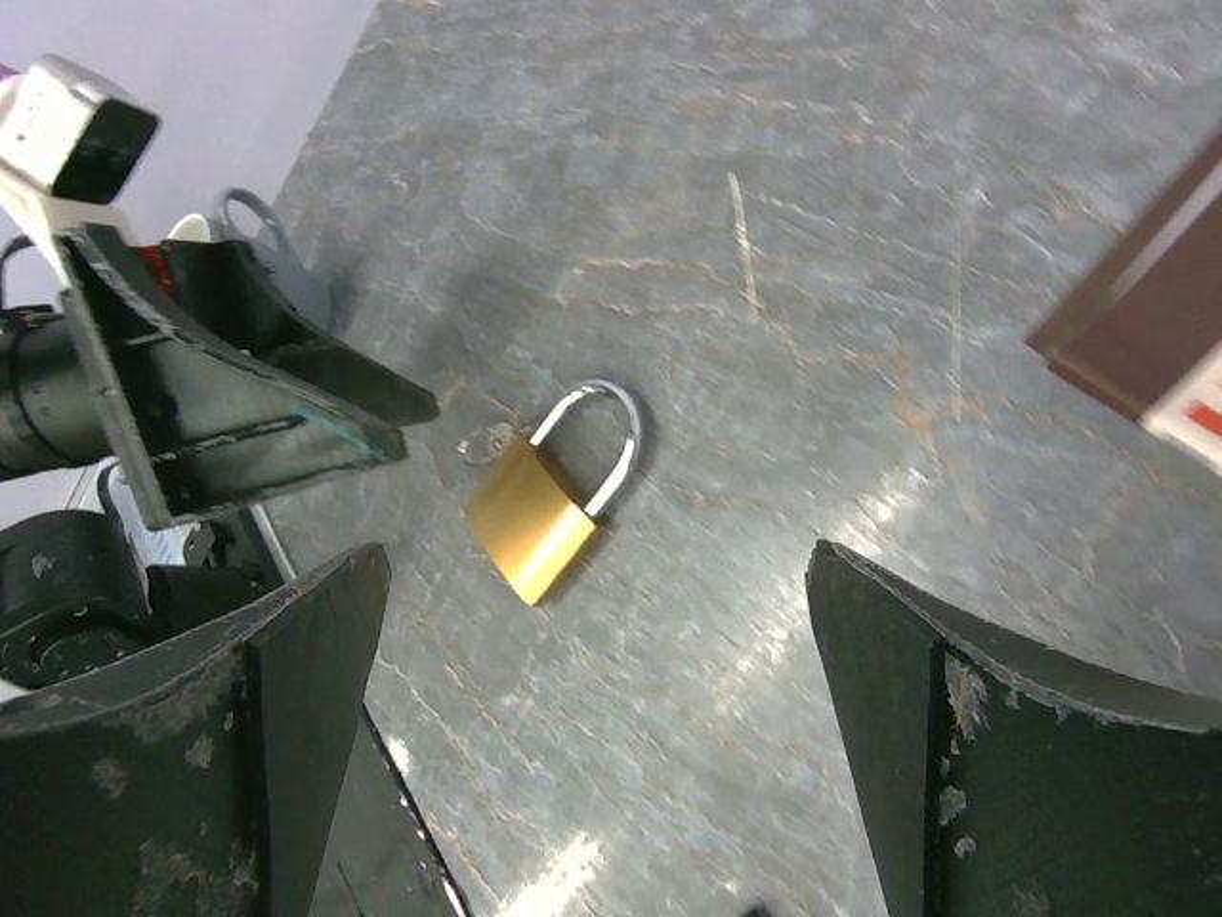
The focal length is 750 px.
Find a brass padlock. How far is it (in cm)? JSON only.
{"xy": [527, 520], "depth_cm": 33.9}
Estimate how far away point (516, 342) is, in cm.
38.4
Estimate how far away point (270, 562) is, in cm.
47.9
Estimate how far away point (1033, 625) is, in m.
0.231
